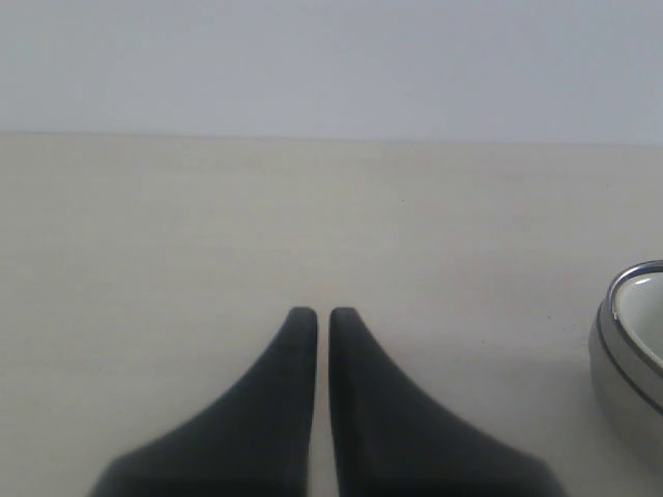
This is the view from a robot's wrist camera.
Compute the depth of the point at 367,206 in camera coordinates.
1: 32.4 cm
2: 54.3 cm
3: 19.4 cm
2
Compute the depth of the point at 444,404 in camera coordinates.
1: 64.3 cm
2: 33.0 cm
3: 17.0 cm
4: 8.7 cm
2
Compute the depth of the point at 595,112 in camera coordinates.
1: 105.1 cm
2: 43.2 cm
3: 67.4 cm
3
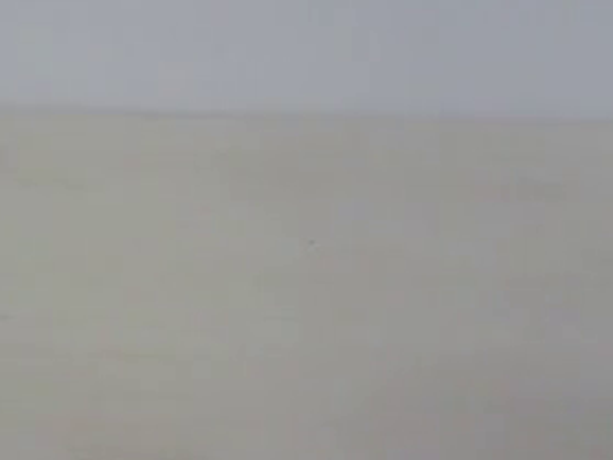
Compute the depth of the point at 343,293 in camera coordinates.
1: 52.0 cm
2: 16.0 cm
3: 28.8 cm
4: 93.9 cm
1
Compute the depth of the point at 148,12 in camera coordinates.
1: 38.2 cm
2: 65.3 cm
2
Compute the depth of the point at 552,69 in camera coordinates.
1: 149.7 cm
2: 71.3 cm
2
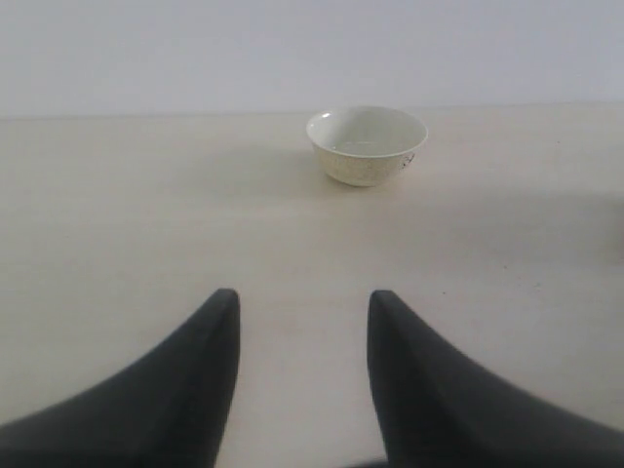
Compute the depth of the point at 396,448 in camera coordinates.
1: 9.3 cm
2: 19.6 cm
1
Compute the depth of the point at 578,202 in camera coordinates.
1: 32.7 cm
2: 48.1 cm
2
Compute the depth of the point at 418,377 in camera coordinates.
1: 7.8 cm
2: 16.4 cm
1
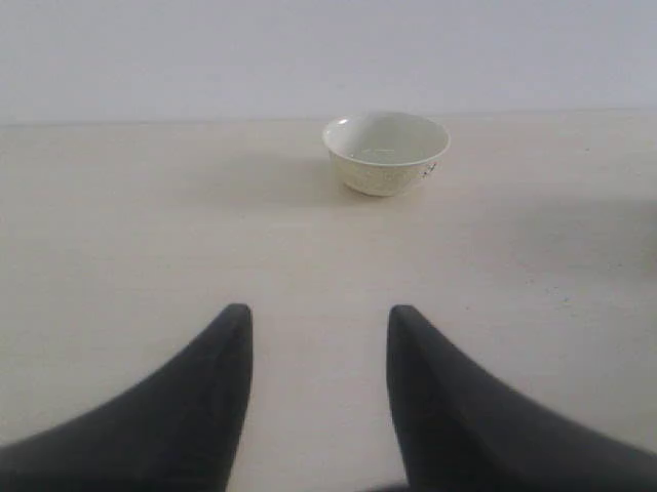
Compute the depth of the point at 191,154 in camera coordinates.
1: 59.7 cm
2: 21.6 cm
3: 99.2 cm
4: 35.9 cm
1
Compute the depth of the point at 614,312 in camera coordinates.
1: 37.2 cm
2: 13.9 cm
3: 22.7 cm
4: 60.8 cm
1
Compute the depth of the point at 209,29 in camera coordinates.
1: 60.3 cm
2: 130.5 cm
1
